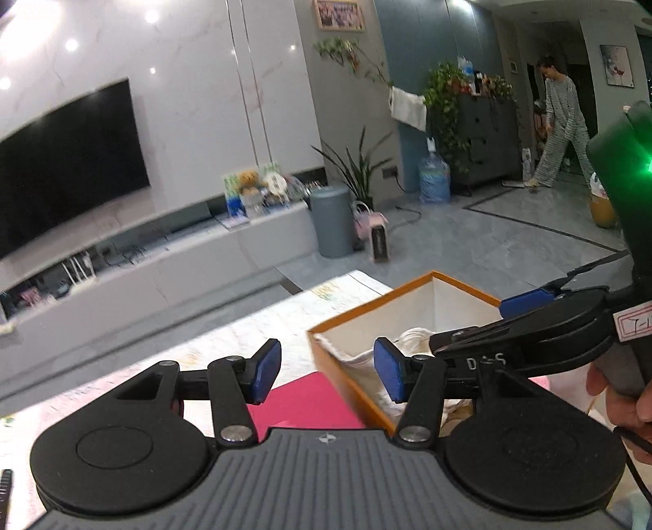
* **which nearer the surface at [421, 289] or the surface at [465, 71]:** The surface at [421, 289].
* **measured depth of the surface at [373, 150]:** 2.15 metres.
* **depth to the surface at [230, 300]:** 1.56 metres.
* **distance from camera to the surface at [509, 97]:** 2.35 metres.
